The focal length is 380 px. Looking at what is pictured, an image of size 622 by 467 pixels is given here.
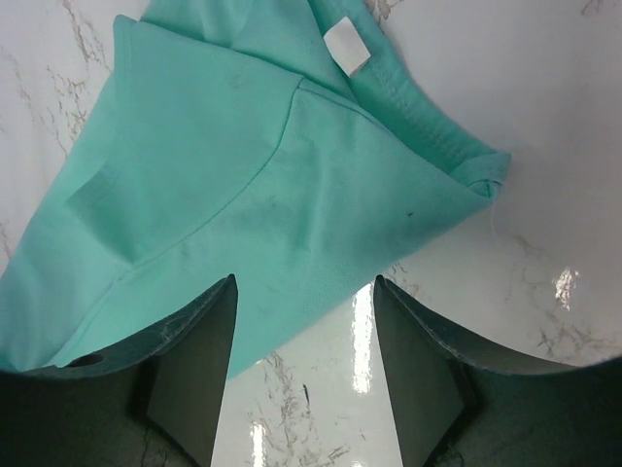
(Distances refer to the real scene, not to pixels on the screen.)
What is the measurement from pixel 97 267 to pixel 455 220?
0.289 metres

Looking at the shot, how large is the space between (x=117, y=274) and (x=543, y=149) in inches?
11.90

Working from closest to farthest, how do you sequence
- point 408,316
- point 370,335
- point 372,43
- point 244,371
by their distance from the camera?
point 408,316, point 372,43, point 370,335, point 244,371

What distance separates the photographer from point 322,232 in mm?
199

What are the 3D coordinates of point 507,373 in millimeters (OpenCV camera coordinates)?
(31, 21, 58)

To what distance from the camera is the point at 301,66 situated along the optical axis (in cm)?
18.9

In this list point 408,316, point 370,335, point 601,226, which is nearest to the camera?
point 408,316

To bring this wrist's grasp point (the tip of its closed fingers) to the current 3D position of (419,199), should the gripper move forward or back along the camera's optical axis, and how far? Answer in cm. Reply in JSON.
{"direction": "forward", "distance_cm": 2.4}

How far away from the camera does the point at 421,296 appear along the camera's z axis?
187mm

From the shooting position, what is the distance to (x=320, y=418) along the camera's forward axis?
228 mm

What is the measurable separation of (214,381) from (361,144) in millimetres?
122

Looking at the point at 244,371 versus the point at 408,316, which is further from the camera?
the point at 244,371

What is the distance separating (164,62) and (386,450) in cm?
26.2

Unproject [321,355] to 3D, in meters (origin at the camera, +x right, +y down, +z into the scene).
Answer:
(0.007, 0.070, 0.221)

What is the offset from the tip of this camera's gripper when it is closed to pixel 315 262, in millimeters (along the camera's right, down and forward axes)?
(5, -6, 57)

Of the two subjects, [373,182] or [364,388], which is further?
[364,388]

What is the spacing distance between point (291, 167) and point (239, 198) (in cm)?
4.0

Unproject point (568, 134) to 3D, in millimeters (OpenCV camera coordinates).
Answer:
(102, -39, 148)

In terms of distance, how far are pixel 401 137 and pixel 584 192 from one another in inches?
3.03

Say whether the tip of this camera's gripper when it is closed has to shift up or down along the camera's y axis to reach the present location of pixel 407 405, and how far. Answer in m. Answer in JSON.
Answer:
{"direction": "down", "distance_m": 0.025}

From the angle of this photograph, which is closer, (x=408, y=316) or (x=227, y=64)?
(x=408, y=316)

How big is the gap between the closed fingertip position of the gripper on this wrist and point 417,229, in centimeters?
6.5

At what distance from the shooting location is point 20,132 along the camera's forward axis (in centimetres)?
34.8

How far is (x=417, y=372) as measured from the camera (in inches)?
3.61

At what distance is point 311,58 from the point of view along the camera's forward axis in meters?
0.187

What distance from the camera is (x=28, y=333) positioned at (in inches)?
15.80

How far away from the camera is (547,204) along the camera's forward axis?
155 millimetres
